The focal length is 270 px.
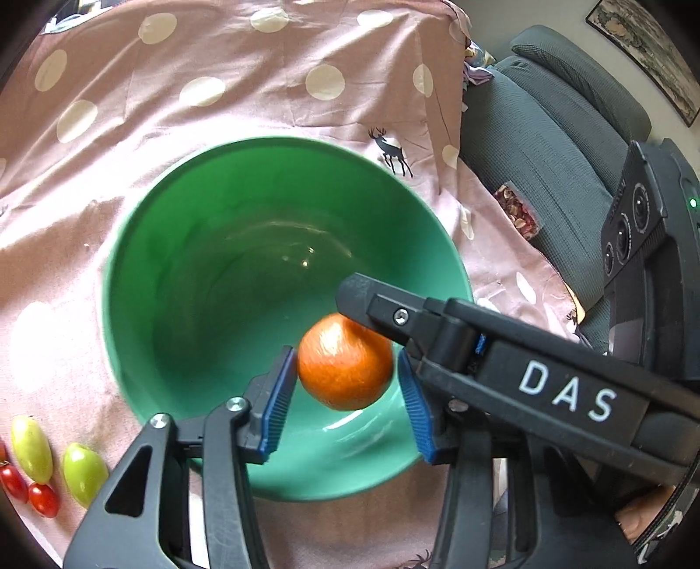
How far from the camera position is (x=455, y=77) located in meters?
0.402

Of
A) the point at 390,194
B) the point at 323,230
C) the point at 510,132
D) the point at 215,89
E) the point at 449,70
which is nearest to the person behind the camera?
the point at 390,194

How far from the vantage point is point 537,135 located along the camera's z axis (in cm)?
47.1

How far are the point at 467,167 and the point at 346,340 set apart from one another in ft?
1.814

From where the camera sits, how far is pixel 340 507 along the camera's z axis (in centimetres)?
13.2

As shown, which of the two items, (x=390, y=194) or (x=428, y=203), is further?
(x=428, y=203)

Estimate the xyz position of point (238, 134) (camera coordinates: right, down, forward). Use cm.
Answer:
(-14.3, -19.3, 28.1)

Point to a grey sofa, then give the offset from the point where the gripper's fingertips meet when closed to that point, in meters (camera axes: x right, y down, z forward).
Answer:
(546, 131), offset (0.508, -0.438, 0.338)

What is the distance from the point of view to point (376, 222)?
0.206 metres

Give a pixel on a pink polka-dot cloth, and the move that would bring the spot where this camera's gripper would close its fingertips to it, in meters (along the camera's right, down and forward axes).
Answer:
(218, 88), offset (-0.194, -0.325, 0.146)

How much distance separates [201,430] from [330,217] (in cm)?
18.0

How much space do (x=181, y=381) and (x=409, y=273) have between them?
0.174 meters

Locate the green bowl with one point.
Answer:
(145, 332)

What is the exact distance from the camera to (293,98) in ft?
1.114

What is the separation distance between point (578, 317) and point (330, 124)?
60.9 cm

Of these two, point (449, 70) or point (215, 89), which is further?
point (449, 70)

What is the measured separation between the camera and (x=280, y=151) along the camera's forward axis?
0.164 metres

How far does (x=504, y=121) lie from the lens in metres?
0.490

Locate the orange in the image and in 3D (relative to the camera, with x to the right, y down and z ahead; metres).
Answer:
(345,360), at (-0.002, 0.029, 0.101)

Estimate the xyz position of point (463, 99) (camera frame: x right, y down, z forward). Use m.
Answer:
(0.287, -0.476, 0.517)

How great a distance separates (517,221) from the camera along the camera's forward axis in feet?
1.510
